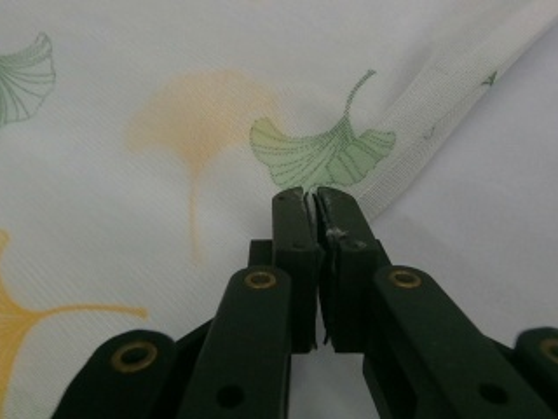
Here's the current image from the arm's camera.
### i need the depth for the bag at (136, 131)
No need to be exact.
Seen from the camera, the bag at (136, 131) lies at a depth of 13 centimeters.

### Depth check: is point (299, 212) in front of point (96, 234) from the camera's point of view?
Yes

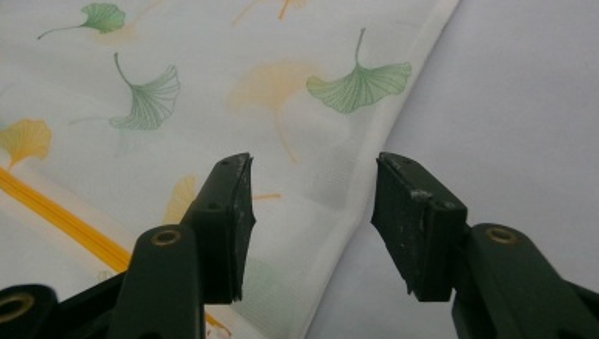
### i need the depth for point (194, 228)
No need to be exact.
Seen from the camera, point (194, 228) lies at a depth of 7 centimeters.

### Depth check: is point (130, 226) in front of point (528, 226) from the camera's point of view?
No

